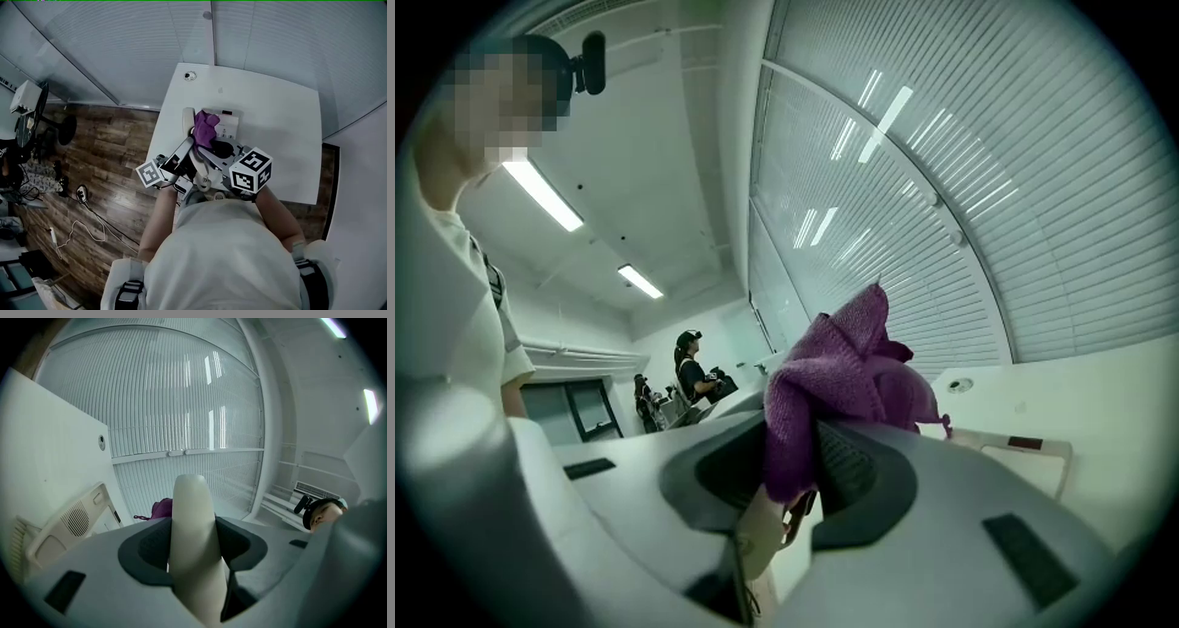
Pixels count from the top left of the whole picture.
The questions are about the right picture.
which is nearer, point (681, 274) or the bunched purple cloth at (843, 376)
the bunched purple cloth at (843, 376)
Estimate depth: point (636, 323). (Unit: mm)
3906 mm
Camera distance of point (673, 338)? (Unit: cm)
406.6 cm
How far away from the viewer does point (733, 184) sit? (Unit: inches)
71.0 in
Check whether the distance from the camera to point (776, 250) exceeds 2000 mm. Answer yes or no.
no
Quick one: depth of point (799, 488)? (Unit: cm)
7.8 cm
